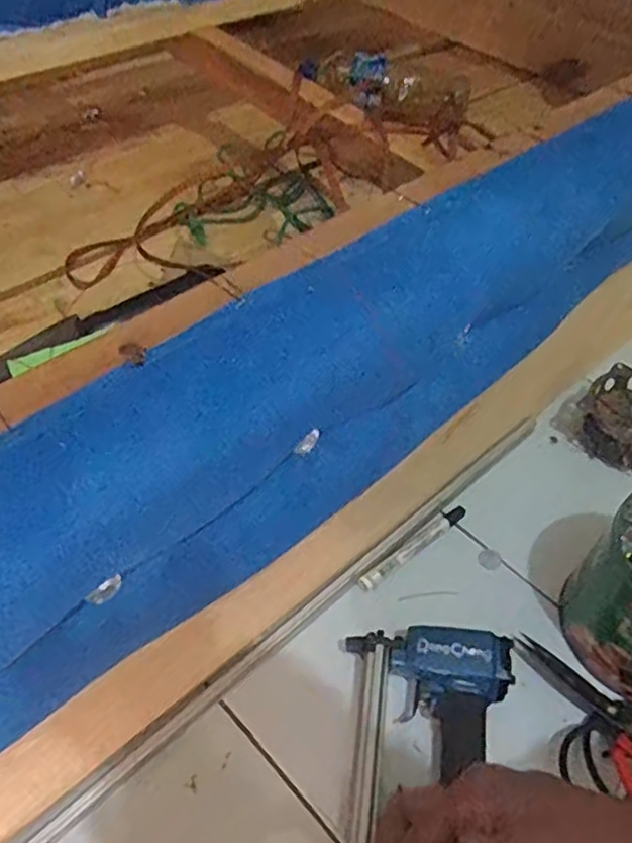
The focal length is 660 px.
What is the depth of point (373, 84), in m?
0.83
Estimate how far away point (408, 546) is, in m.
0.67
